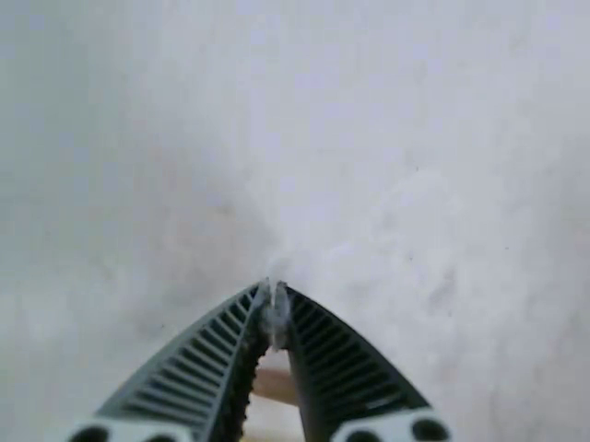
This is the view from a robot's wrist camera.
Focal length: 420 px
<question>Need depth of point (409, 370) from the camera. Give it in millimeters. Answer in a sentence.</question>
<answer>The camera sees point (409, 370) at a depth of 146 mm.</answer>
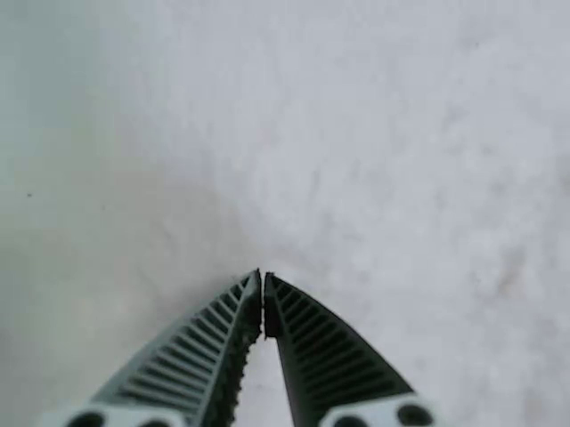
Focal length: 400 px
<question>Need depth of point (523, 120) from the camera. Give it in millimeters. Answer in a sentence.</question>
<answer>The camera sees point (523, 120) at a depth of 118 mm.</answer>
